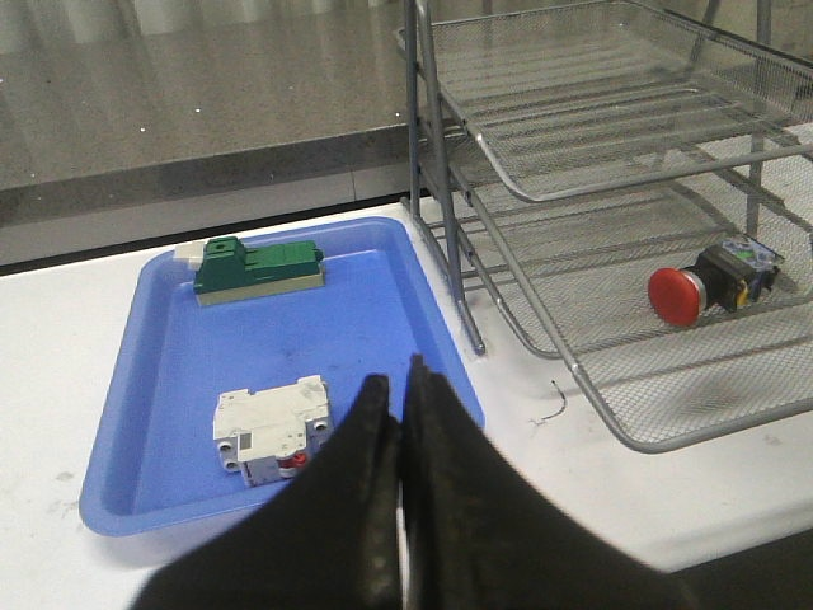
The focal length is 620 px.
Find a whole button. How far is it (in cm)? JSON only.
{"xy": [705, 284], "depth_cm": 38.3}
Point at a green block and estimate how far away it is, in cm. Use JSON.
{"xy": [255, 267], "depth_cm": 58.6}
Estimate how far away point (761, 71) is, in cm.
49.5
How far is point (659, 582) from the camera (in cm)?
6.0
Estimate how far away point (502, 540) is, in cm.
6.6
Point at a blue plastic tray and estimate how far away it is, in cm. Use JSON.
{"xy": [382, 306], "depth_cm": 57.2}
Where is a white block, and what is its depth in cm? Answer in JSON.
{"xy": [269, 431], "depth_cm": 41.3}
